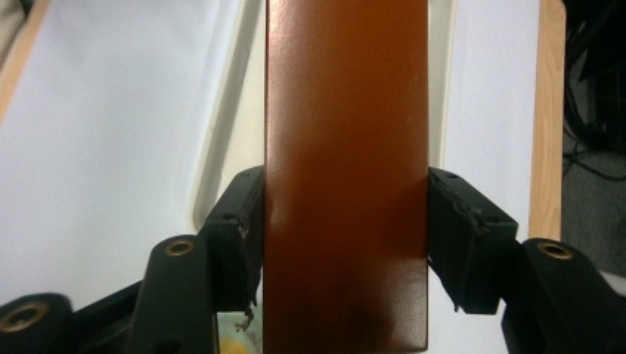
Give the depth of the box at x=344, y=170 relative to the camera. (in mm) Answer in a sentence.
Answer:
Measured from the camera, the box at x=344, y=170 is 88 millimetres away.
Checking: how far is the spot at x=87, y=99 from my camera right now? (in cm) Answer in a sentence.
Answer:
The camera sees the spot at x=87, y=99 at a depth of 24.5 centimetres.
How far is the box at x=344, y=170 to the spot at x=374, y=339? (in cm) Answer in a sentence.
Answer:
A straight line from the box at x=344, y=170 to the spot at x=374, y=339 would be 4.7 centimetres long.
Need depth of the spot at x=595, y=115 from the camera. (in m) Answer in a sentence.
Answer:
In camera coordinates, the spot at x=595, y=115 has a depth of 1.267 metres.
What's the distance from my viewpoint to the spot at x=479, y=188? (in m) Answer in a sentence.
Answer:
The distance from the camera to the spot at x=479, y=188 is 0.348 metres.
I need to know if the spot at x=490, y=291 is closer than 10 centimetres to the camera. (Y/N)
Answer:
Y
